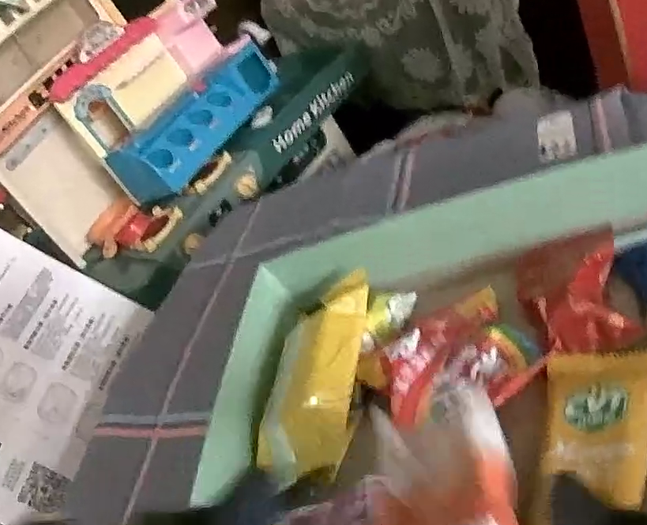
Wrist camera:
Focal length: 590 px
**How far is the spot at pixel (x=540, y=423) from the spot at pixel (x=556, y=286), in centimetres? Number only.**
6.7

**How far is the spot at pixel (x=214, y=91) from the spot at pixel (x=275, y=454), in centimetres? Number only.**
70.0

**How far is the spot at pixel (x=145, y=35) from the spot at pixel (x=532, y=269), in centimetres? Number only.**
76.2

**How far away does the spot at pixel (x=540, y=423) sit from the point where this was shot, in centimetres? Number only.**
24.2

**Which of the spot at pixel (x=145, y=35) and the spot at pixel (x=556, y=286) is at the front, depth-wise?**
spot at pixel (x=556, y=286)

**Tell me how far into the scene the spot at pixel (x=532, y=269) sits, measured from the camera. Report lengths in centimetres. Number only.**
29.1

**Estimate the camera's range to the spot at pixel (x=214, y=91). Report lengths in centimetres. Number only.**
86.3

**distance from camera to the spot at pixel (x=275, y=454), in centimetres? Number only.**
27.7

